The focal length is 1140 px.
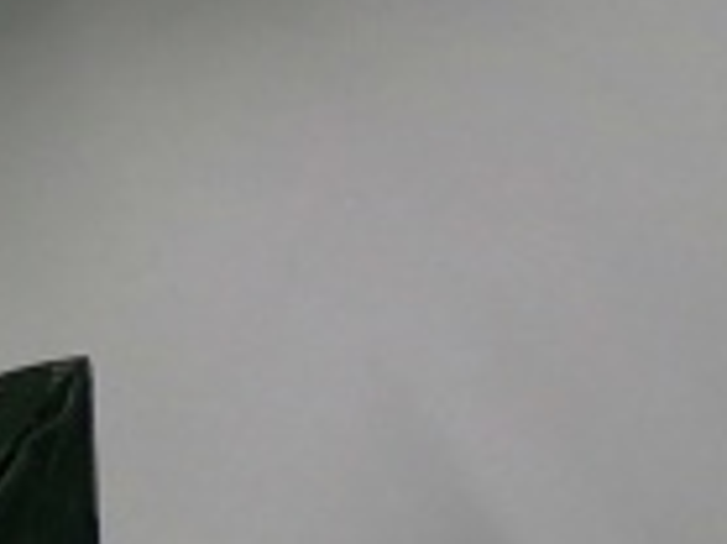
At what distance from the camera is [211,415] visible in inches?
9.21

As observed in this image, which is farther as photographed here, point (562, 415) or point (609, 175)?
point (609, 175)

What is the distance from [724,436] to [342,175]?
0.116 metres

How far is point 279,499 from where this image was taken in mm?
215

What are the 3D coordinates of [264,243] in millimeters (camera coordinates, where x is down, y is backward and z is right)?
(-6, -268, -23)

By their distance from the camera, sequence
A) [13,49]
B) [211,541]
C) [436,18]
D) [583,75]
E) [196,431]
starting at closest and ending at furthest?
[211,541] < [196,431] < [583,75] < [436,18] < [13,49]

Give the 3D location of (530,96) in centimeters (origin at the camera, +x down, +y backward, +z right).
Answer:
(-4.3, -28.4, 4.1)

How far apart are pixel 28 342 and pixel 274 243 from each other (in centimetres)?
6.1

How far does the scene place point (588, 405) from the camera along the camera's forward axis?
21.4cm

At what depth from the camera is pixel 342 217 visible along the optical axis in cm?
26.8

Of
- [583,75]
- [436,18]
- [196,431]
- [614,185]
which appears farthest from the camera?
[436,18]

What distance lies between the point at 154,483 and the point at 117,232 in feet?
0.262

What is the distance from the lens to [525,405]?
0.714 ft

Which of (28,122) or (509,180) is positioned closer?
(509,180)

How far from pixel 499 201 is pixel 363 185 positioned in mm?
34

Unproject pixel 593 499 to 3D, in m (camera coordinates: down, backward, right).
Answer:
(0.041, -0.200, 0.041)

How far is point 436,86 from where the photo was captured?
11.59 inches

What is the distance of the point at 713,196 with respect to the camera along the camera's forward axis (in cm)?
24.6

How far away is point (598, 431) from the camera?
210 millimetres

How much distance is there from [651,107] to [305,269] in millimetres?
90

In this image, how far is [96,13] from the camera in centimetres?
36.0

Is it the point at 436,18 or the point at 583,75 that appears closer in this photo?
the point at 583,75

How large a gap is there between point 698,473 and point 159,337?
4.71 inches
